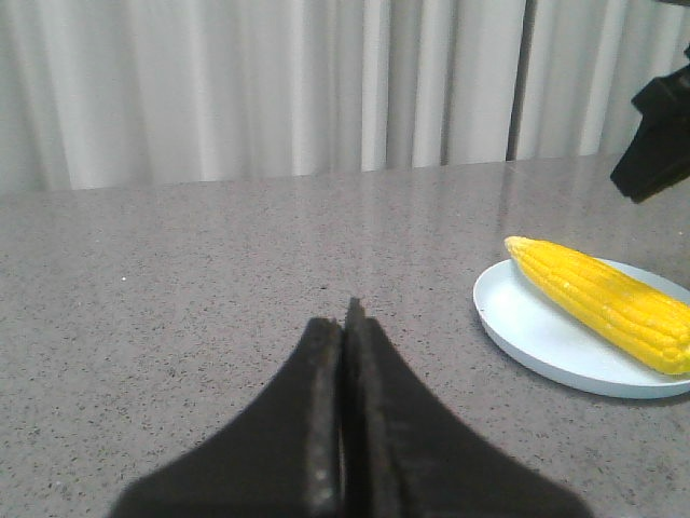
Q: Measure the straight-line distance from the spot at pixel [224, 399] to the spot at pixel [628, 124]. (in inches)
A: ~33.4 inches.
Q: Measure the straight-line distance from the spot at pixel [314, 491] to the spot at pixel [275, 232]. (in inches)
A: ~21.7 inches.
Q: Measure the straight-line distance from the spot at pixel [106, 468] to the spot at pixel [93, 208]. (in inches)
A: ~17.5 inches.
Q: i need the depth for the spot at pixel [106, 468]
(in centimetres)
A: ~30.2 centimetres.
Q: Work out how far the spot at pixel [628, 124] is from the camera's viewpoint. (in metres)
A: ~0.913 metres.
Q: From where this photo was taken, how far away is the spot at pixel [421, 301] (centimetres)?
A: ~46.5 centimetres.
